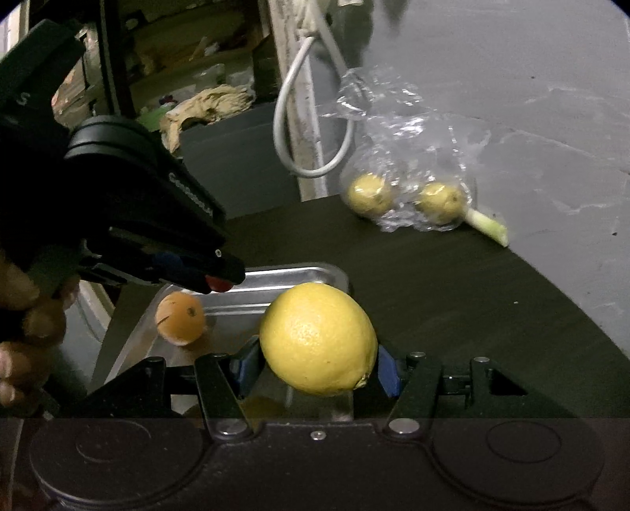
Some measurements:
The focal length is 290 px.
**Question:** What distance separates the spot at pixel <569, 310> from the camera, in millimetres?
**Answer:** 206 millimetres.

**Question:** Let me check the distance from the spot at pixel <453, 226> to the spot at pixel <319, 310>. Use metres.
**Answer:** 0.278 metres.

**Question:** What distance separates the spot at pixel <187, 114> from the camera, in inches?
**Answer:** 43.0 inches.

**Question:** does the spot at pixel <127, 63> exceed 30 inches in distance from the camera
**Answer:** Yes.

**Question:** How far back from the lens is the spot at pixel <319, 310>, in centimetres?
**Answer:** 12.3 centimetres.

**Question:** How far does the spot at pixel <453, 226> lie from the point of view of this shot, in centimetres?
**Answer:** 33.5 centimetres.

